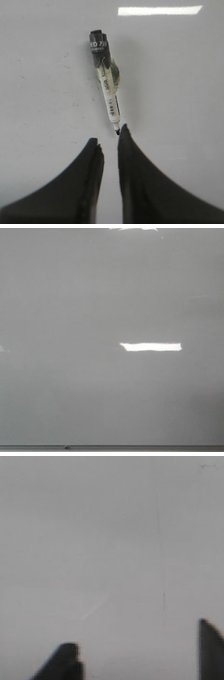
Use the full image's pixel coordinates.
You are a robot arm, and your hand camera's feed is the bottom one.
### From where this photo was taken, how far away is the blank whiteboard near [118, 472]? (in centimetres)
28.2 centimetres

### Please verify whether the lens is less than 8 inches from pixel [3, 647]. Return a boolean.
False

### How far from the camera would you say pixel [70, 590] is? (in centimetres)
32.7 centimetres

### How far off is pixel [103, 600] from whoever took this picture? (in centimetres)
32.8 centimetres

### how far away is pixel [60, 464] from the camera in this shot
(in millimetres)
284 millimetres

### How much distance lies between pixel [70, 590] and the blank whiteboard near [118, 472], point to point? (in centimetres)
9.2 centimetres

